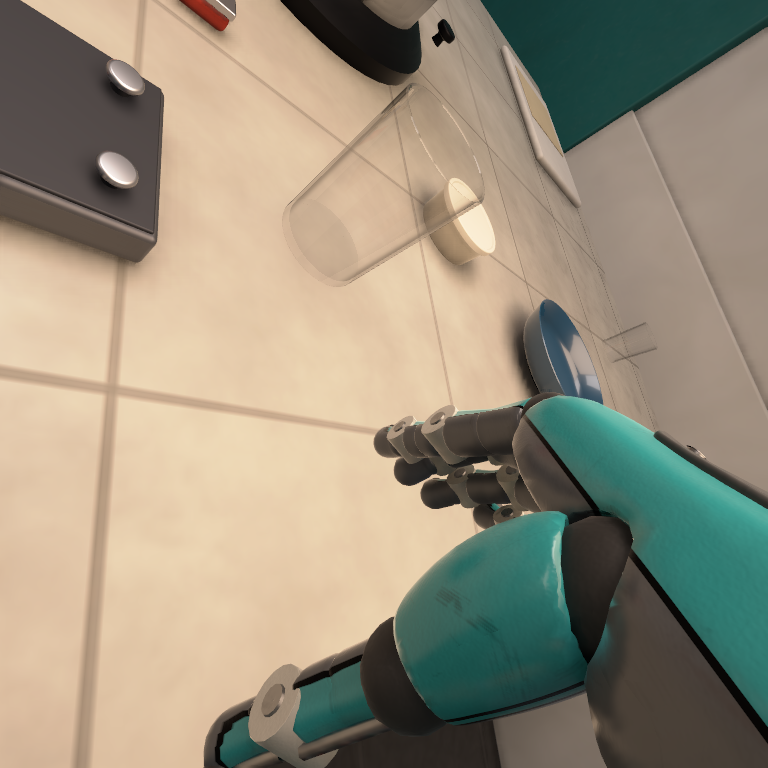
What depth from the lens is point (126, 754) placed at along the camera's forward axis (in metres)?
0.210

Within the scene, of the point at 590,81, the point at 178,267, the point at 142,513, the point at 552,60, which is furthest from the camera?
the point at 552,60

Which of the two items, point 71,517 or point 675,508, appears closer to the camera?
point 675,508

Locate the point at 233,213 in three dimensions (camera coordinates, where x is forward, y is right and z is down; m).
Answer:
(0.375, -0.120, -0.136)

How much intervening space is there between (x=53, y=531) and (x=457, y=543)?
0.332 m

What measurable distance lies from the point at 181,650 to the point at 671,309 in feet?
5.863

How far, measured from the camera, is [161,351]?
0.947 feet

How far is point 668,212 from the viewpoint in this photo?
166.8 cm

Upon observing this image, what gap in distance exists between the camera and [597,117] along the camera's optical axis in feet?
6.218

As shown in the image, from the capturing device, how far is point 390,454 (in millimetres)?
132

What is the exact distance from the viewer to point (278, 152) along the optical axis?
0.447 metres

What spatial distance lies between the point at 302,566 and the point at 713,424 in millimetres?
1582

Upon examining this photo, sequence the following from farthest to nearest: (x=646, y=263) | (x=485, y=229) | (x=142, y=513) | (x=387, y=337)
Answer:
(x=646, y=263)
(x=485, y=229)
(x=387, y=337)
(x=142, y=513)

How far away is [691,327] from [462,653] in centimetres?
182.1

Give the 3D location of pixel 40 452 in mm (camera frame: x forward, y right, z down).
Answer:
(225, -164, 33)

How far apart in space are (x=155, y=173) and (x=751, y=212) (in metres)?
1.859

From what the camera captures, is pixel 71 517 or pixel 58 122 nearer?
pixel 71 517

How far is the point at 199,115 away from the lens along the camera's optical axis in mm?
384

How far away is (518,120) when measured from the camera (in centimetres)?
136.2

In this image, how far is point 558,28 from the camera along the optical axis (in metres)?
2.101

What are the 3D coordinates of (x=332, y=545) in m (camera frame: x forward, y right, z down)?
(0.336, -0.037, 0.116)

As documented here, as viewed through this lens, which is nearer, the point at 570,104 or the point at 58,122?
the point at 58,122

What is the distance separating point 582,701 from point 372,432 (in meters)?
1.680
